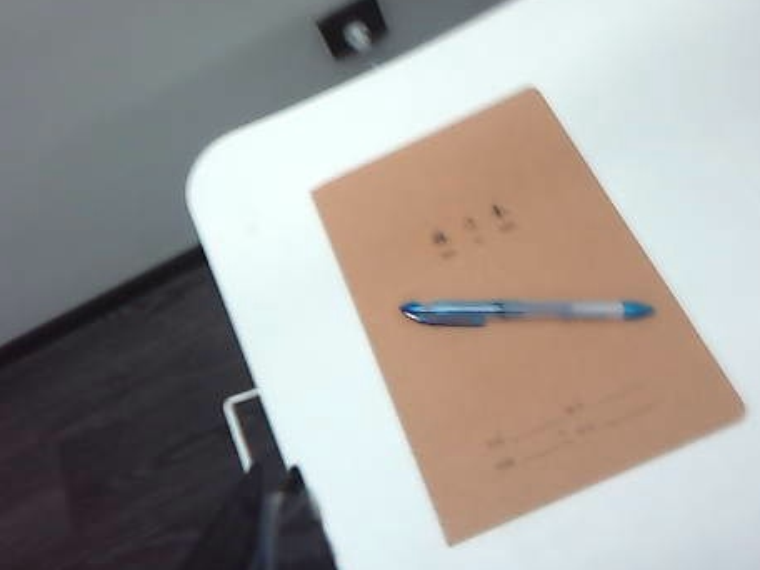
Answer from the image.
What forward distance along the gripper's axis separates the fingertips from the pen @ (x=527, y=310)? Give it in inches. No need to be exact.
12
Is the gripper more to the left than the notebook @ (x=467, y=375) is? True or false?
True.
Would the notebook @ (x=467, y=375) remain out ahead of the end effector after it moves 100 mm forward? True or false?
True.
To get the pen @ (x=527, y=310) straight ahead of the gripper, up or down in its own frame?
down
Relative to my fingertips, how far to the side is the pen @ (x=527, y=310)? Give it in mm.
right: 117
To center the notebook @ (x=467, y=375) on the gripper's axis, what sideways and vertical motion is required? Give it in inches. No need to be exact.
right: 3; down: 9
